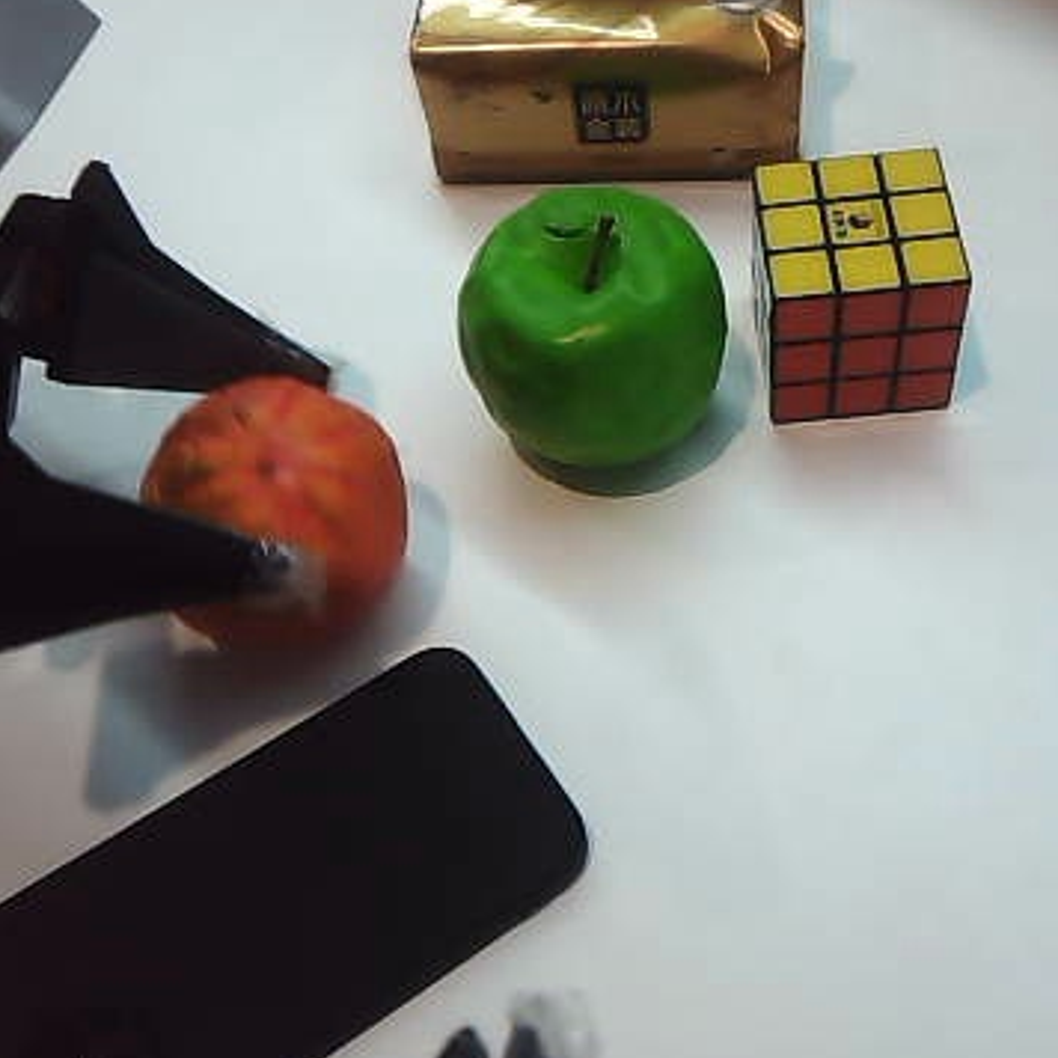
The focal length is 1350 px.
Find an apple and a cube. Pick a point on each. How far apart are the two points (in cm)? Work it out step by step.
Apple: pixel (595, 292), depth ≈ 37.9 cm
Cube: pixel (860, 271), depth ≈ 38.9 cm
Difference across the image ≈ 7.6 cm
Depth difference = 38.9 − 37.9 = 1.0 cm
Total distance = √(difference across the image² + depth difference²) = √(7.6² + 1.0²) = 7.7 cm
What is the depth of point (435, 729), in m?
0.37
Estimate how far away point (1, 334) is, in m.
0.35
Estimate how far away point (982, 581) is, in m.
0.40
